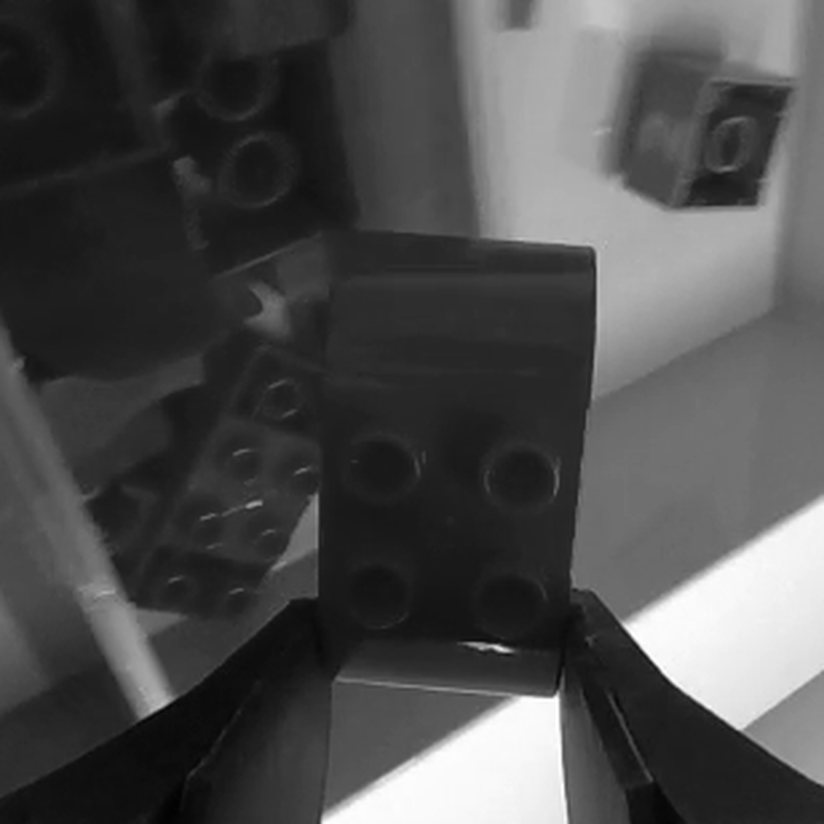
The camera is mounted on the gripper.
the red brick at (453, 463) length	6 centimetres
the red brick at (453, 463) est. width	3 centimetres
